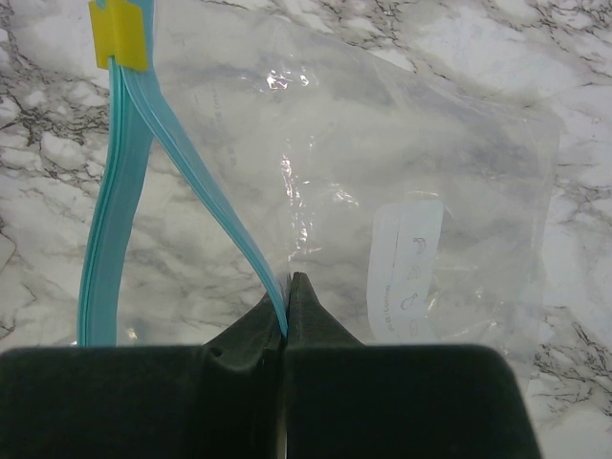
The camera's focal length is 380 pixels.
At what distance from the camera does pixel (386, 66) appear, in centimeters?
29.7
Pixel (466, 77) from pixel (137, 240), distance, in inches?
11.4
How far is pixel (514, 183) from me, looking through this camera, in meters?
0.292
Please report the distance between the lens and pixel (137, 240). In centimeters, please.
29.0
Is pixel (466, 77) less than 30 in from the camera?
yes
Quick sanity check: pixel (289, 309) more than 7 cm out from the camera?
yes
